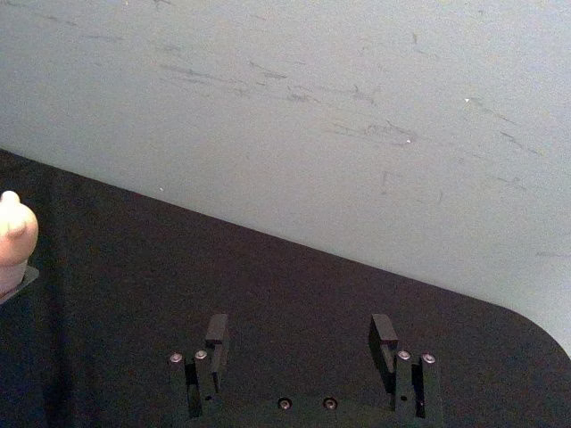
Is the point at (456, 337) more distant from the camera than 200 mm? yes
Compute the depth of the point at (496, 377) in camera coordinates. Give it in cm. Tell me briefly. The estimated depth of the point at (496, 377) from the camera is 32 cm.
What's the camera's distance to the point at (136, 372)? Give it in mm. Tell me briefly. The point at (136, 372) is at a depth of 255 mm.
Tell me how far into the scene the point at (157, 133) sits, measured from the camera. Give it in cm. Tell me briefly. The distance between the lens and the point at (157, 133) is 41 cm.
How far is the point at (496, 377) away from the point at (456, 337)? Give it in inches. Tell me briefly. The point at (496, 377) and the point at (456, 337) sit about 2 in from each other.
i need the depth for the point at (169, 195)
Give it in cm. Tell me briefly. Along the camera's viewing axis, the point at (169, 195) is 44 cm out.
